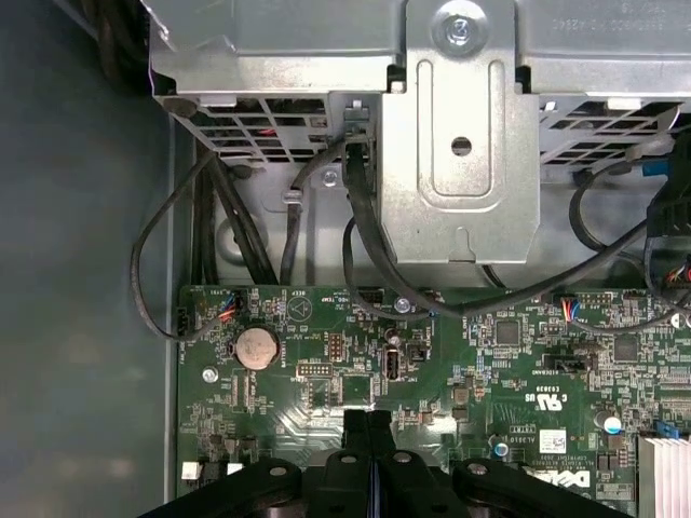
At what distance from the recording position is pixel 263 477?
4.09 inches

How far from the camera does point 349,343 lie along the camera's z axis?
0.210 m

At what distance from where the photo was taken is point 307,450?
20.9 centimetres

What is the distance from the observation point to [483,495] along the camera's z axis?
0.101 meters

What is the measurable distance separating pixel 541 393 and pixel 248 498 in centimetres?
16.4

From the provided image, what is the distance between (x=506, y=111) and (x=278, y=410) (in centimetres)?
16.5

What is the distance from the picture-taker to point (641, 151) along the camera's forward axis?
7.29 inches

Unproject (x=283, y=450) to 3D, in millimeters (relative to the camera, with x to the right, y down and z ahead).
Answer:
(-29, 91, 209)

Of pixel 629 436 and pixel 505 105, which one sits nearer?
pixel 505 105

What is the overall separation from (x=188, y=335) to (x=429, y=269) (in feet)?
0.402

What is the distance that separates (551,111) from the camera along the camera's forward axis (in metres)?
0.143

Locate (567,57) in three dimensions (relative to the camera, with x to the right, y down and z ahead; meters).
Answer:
(0.070, -0.064, 0.132)

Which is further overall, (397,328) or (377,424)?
(397,328)

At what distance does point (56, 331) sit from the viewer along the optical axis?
0.127 metres

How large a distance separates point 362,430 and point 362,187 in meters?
0.080

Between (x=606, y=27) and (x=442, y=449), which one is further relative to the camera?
(x=442, y=449)

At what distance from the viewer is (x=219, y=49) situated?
0.134m

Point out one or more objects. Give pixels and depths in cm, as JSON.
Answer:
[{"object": "metal drive cage", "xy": [458, 130], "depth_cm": 13.0}]
